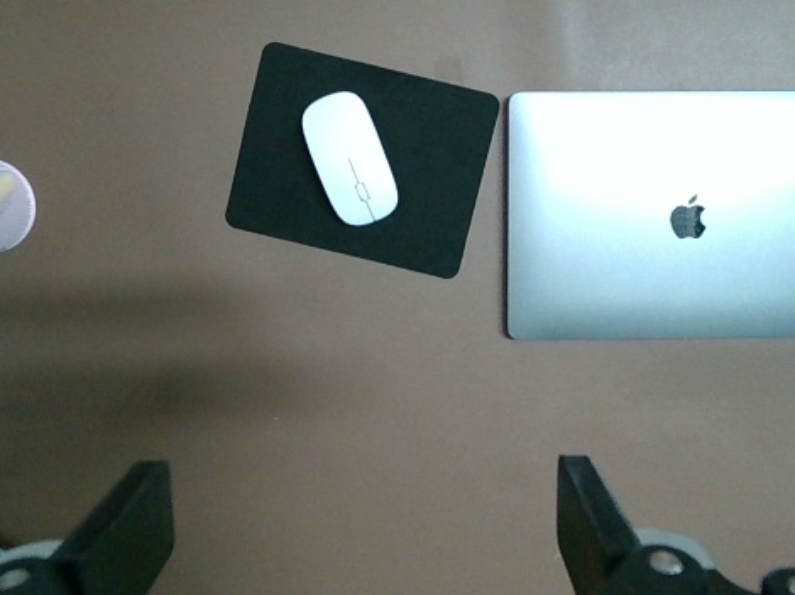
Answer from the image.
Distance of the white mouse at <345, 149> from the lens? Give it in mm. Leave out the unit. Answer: 535
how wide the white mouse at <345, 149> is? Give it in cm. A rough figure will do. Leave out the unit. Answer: 6
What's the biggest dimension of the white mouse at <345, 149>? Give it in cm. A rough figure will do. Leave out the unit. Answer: 11
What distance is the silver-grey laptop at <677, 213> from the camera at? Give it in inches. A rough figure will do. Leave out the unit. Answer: 22
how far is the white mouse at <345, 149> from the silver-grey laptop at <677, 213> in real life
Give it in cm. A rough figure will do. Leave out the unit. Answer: 28
